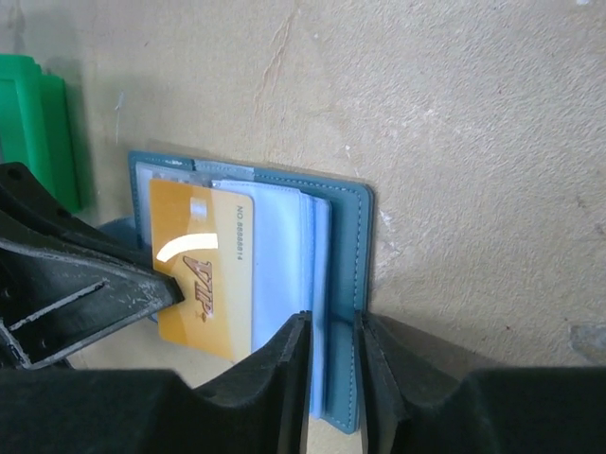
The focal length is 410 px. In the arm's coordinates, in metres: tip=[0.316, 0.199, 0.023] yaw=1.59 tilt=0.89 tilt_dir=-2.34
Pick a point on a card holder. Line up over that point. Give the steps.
Card holder: at (349, 196)
Where the gripper would land: (347, 299)
Offset right in the image ≈ 0.001 m
Offset up in the image ≈ 0.039 m
Image right, in the arm's axes = (cos(yaw), sin(yaw)) = (cos(1.59), sin(1.59)) = (-0.019, 1.000)
Image up, in the arm's axes = (-sin(yaw), cos(yaw)) = (-1.000, -0.019)
Move = offset right * image right + offset up * image up = 0.001 * (-0.019, 1.000) + 0.039 * (-1.000, -0.019) = (-0.039, 0.000) m
Target = tip + move = (0.316, 0.199) + (-0.039, 0.000) = (0.277, 0.199) m
Distance to move = sqrt((-0.039)^2 + 0.000^2) = 0.039 m
Lined up before the move (within 0.02 m)? 0.039 >= 0.02, so no
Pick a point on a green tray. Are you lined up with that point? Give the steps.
Green tray: at (28, 96)
Where the gripper would land: (347, 299)
Offset right in the image ≈ -0.243 m
Offset up in the image ≈ 0.085 m
Image right, in the arm's axes = (cos(yaw), sin(yaw)) = (cos(1.59), sin(1.59)) = (-0.019, 1.000)
Image up, in the arm's axes = (-sin(yaw), cos(yaw)) = (-1.000, -0.019)
Move = offset right * image right + offset up * image up = -0.243 * (-0.019, 1.000) + 0.085 * (-1.000, -0.019) = (-0.080, -0.245) m
Target = tip + move = (0.316, 0.199) + (-0.080, -0.245) = (0.236, -0.046) m
Distance to move = sqrt((-0.080)^2 + (-0.245)^2) = 0.258 m
Lined up (within 0.02 m)? 0.258 >= 0.02, so no
